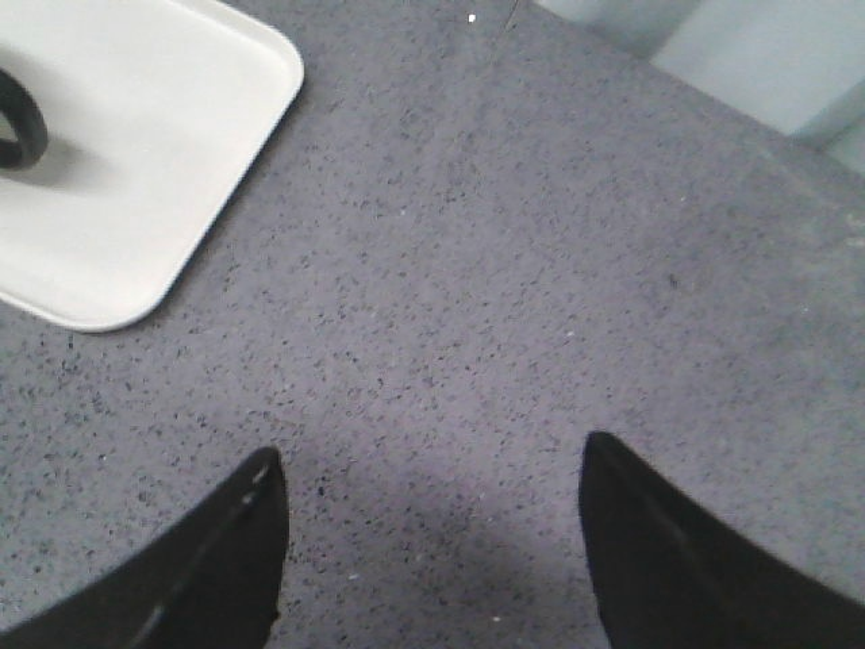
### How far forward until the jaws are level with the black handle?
About 213 mm

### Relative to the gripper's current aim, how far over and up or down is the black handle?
192 mm to the left / 29 mm up

